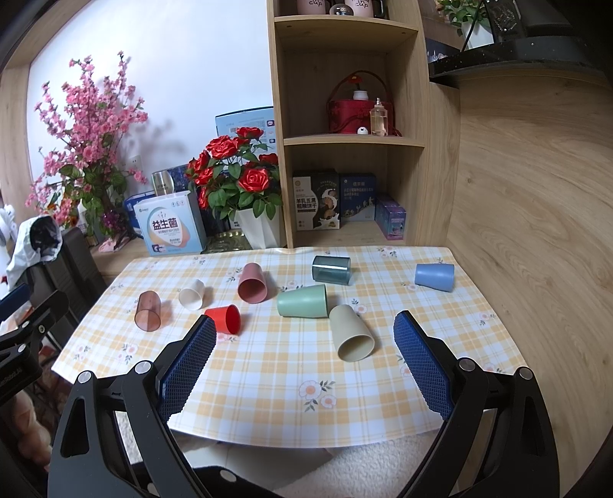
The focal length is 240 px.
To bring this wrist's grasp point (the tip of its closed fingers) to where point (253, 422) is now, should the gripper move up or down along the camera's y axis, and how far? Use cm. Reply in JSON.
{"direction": "down", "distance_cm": 23.9}

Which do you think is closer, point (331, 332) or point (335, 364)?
point (335, 364)

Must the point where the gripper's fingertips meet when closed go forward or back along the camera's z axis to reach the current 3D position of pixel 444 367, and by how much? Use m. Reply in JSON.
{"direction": "back", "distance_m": 0.062}

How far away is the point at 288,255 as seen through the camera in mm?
733

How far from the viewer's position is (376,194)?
958 millimetres

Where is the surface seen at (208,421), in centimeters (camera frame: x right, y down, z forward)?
(-16.1, 28.4, 30.8)

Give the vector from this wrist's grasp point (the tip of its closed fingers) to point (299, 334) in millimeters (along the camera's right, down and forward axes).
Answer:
(-9, 131, 353)

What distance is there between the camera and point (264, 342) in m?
0.466

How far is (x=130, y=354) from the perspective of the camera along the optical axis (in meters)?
0.418

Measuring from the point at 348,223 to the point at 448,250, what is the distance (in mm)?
436

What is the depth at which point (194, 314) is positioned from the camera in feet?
1.775

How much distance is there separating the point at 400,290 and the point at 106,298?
92.6cm

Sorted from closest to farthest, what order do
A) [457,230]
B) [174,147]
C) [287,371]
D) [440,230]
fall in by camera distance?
[287,371], [457,230], [440,230], [174,147]

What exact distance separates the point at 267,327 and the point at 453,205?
67.5 centimetres

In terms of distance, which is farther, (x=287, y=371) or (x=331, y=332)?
(x=331, y=332)

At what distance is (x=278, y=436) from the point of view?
0.956 feet

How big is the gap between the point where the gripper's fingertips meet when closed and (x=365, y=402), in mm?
312

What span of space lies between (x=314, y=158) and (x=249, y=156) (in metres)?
0.428

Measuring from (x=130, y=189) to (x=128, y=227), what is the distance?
0.709 feet

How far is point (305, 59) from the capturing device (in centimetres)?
71.1

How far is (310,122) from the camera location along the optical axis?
85.2 cm

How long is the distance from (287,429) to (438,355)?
0.339 meters

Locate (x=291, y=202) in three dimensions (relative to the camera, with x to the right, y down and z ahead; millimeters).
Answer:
(-35, -167, 745)

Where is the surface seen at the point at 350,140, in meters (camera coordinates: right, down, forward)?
(0.129, -0.311, 0.582)

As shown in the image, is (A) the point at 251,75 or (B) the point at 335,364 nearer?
(B) the point at 335,364

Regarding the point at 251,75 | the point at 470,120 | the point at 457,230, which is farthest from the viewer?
the point at 251,75

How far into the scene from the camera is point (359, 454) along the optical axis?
10.42 inches
